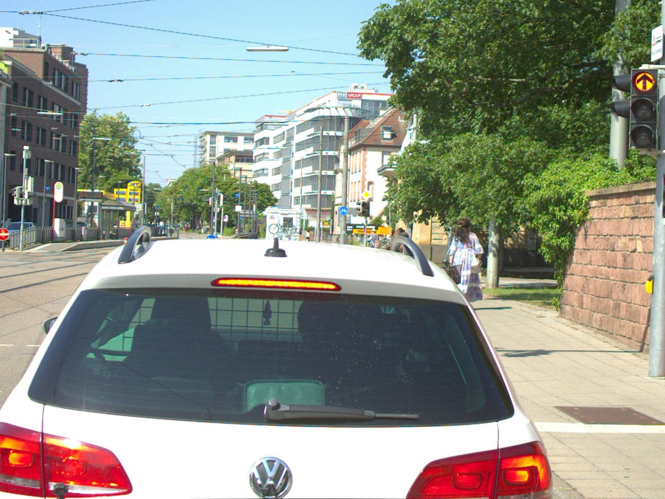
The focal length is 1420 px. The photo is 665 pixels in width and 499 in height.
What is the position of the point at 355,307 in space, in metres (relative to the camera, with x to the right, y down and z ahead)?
(0.06, 0.16, 3.91)

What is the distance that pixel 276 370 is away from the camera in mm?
3985

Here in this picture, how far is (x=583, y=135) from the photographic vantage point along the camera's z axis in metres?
40.4

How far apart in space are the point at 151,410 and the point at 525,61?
75.1 feet

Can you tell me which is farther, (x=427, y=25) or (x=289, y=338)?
(x=427, y=25)

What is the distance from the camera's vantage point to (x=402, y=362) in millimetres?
3804

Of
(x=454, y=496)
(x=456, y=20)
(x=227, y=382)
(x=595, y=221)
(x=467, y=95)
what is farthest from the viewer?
(x=467, y=95)

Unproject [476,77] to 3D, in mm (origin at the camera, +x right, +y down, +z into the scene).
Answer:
(2964, -3499, 29307)

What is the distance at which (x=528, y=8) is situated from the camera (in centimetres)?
2386

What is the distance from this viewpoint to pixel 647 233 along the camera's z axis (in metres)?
18.5

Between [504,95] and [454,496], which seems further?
[504,95]

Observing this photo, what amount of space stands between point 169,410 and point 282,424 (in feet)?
0.99

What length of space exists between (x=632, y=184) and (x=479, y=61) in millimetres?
4338

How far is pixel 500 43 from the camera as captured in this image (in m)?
25.9

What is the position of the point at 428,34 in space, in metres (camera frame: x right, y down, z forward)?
(1.76, -3.91, 26.14)

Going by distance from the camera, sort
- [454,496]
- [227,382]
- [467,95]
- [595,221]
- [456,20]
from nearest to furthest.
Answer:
[454,496] < [227,382] < [595,221] < [456,20] < [467,95]

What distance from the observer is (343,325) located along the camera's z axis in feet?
12.9

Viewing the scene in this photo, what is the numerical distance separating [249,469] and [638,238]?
16005 mm

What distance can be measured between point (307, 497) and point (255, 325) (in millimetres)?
523

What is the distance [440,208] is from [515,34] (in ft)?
88.8

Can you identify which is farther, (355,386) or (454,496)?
(355,386)

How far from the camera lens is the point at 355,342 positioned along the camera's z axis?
12.8 feet

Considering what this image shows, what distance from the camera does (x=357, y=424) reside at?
145 inches
